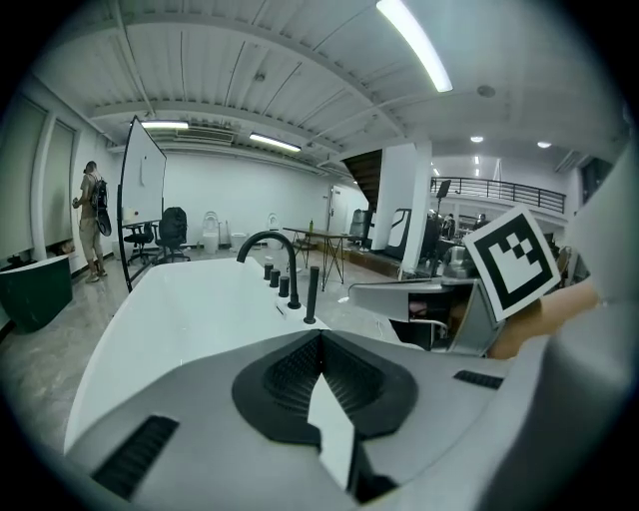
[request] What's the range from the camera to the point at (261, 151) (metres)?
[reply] 3.727 metres
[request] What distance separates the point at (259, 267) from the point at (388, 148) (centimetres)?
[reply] 356.0 centimetres
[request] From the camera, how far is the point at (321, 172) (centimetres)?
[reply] 473.2 centimetres
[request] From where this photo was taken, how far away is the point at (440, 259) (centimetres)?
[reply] 198.8 centimetres
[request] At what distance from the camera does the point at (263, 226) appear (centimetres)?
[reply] 448.3 centimetres
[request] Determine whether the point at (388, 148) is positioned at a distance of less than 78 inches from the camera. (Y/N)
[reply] N
